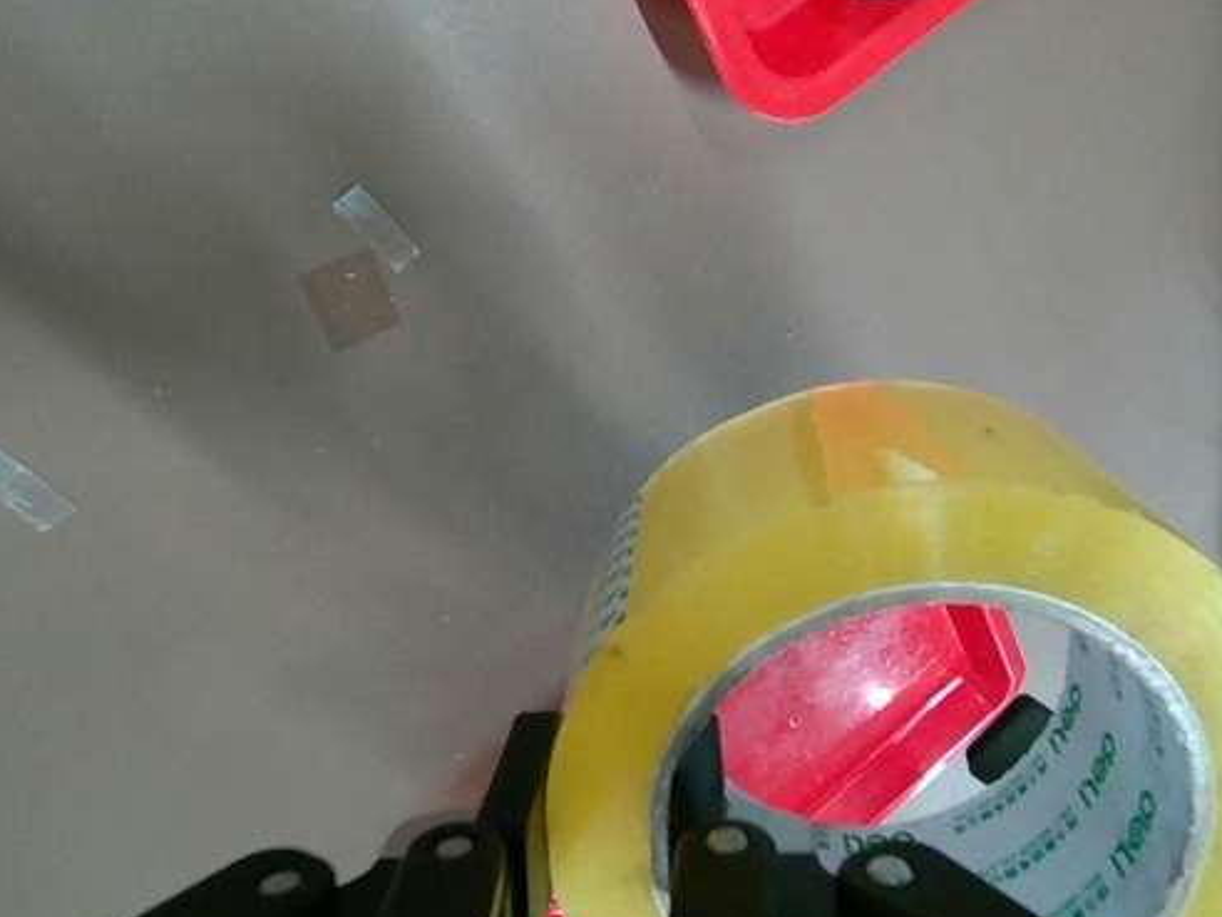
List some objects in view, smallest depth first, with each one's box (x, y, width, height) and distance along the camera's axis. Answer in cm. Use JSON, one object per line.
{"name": "clear tape piece", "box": [333, 184, 87, 89], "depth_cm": 29.7}
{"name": "brown tape piece", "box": [301, 249, 99, 101], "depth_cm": 31.2}
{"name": "red plastic tray", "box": [720, 606, 306, 219], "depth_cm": 62.9}

